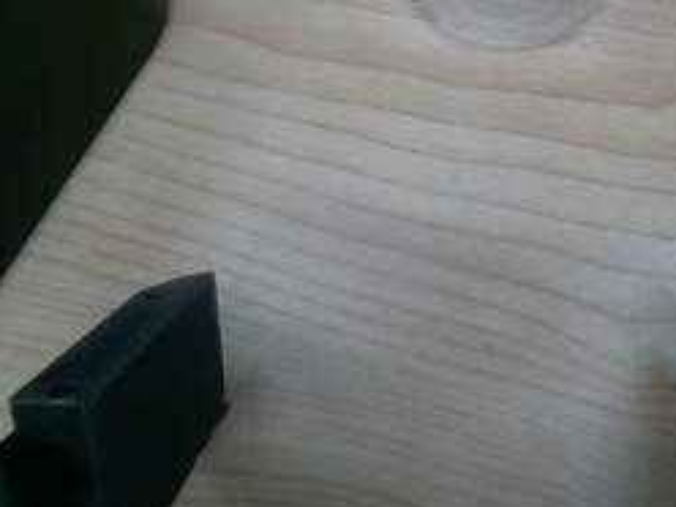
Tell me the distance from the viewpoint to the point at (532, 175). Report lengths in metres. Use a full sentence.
From where the picture was taken, the point at (532, 175) is about 0.120 m away.
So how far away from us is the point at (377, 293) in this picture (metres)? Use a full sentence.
Along the camera's viewing axis, the point at (377, 293) is 0.110 m out.
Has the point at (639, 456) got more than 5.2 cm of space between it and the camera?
yep
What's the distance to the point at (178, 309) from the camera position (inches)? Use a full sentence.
Seen from the camera, the point at (178, 309) lies at a depth of 3.1 in.
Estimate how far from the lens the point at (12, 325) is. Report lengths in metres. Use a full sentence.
The range from the camera to the point at (12, 325) is 0.114 m.
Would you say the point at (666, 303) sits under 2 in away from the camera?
nope
